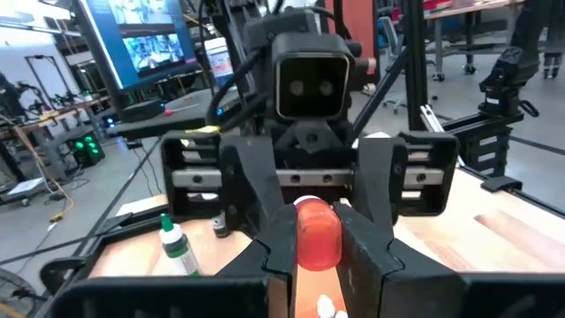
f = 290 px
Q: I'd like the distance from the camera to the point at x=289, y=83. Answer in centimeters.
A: Around 17.2 cm.
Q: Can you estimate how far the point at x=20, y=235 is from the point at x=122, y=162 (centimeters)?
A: approx 167.5 cm
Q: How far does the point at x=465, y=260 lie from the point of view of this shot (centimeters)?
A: It's about 36.7 cm away.
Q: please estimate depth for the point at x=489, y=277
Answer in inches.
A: Looks like 1.3 in.
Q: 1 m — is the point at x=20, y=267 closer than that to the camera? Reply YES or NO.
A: NO
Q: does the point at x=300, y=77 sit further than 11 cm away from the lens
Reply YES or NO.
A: YES
